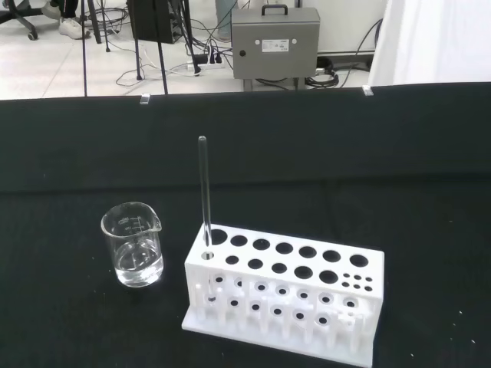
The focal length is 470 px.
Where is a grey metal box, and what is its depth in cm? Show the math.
Location: (276, 42)
Opposite edges: (232, 44), (318, 43)
Span in pixels = sqrt((318 - 232)^2 + (44 - 43)^2) = 86 px
Real span: about 43.8 cm
Distance = focal length * real span / span in pixels = 470 * 43.8 / 86 = 239.4 cm
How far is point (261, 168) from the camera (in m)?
0.841
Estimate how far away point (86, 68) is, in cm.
288.9
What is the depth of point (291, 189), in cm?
79.5
